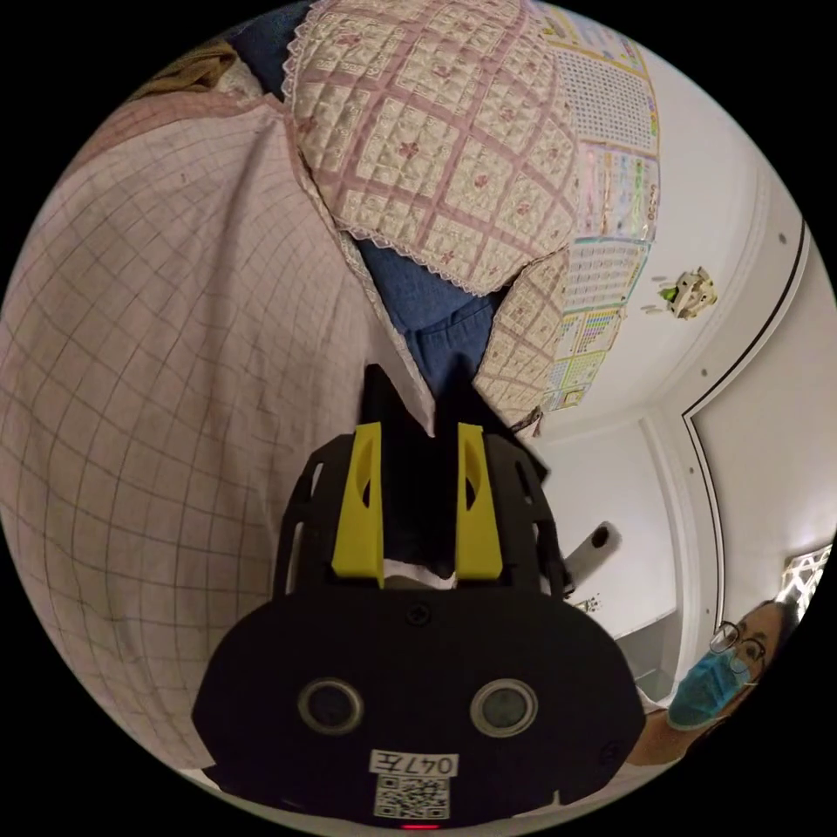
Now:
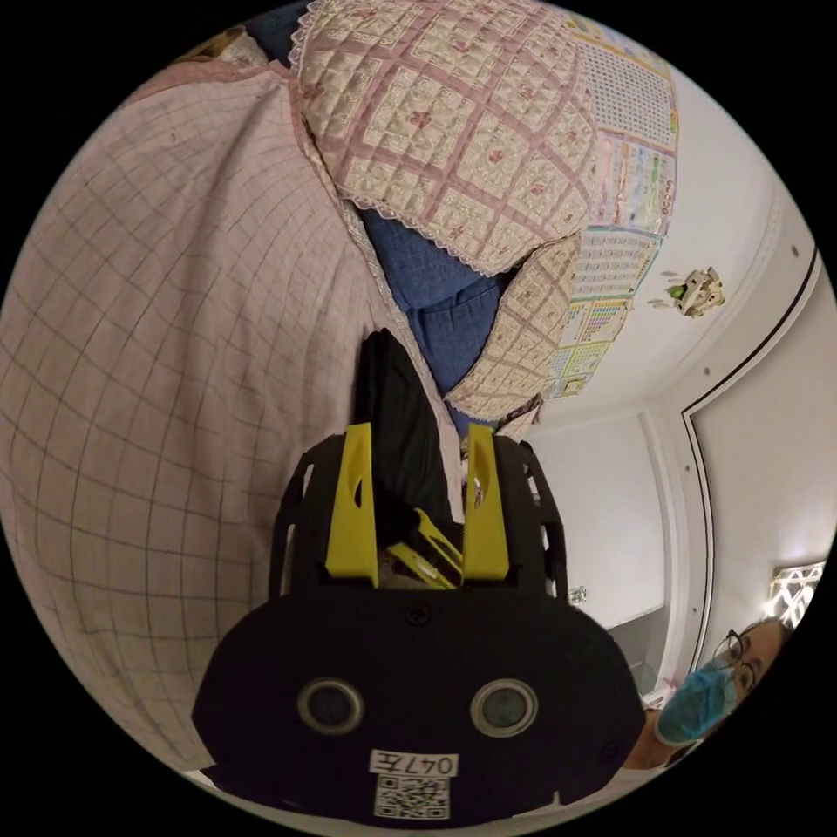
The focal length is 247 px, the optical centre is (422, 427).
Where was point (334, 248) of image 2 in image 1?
[334, 280]
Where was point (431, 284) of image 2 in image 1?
[426, 307]
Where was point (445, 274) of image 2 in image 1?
[438, 297]
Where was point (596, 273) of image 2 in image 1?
[588, 284]
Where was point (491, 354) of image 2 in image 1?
[487, 371]
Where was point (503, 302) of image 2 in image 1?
[497, 320]
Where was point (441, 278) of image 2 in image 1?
[435, 301]
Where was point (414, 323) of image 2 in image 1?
[412, 345]
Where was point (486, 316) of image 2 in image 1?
[480, 335]
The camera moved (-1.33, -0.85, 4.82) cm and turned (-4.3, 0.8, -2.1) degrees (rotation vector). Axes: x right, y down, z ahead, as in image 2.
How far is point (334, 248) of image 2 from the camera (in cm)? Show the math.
Match in image 1: (334, 280)
Lens distortion: too large to triangulate
Depth by eye ≈ 50.7 cm
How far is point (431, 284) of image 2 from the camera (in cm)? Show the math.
Match in image 1: (426, 307)
Lens distortion: too large to triangulate
Depth by eye ≈ 98.0 cm
